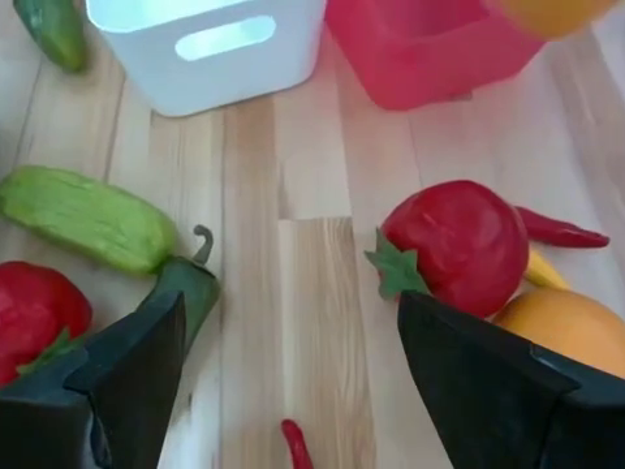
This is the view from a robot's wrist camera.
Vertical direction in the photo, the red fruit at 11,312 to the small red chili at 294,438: down.
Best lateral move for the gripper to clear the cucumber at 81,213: right.
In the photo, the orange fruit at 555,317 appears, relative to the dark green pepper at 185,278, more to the right.
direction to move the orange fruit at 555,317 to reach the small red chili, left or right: left
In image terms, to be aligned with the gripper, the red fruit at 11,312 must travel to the right.
